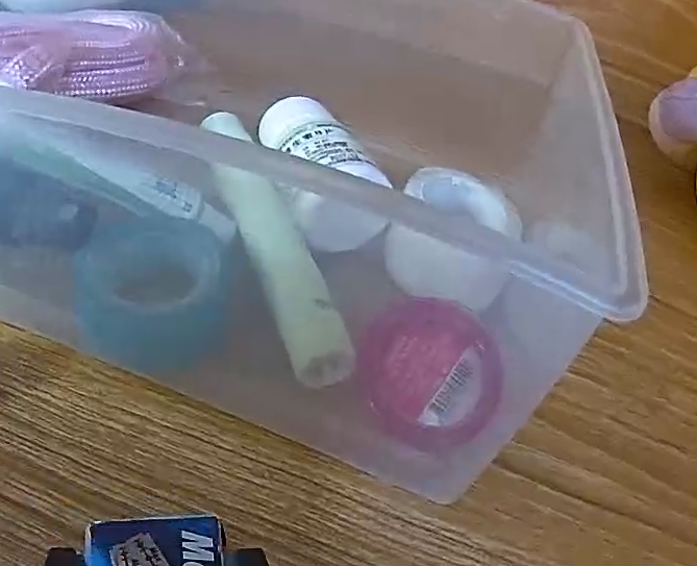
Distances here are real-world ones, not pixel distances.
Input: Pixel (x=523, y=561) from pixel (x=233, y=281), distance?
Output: 9.2 centimetres
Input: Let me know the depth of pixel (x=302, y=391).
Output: 13.3 centimetres
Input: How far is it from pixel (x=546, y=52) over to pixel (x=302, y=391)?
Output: 16.1 centimetres
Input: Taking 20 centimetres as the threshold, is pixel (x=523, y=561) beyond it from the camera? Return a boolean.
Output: false
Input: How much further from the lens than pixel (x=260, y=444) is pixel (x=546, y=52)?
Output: 7.1 centimetres
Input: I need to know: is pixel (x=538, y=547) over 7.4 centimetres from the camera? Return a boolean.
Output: true
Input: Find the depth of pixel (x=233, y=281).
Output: 11.8 centimetres
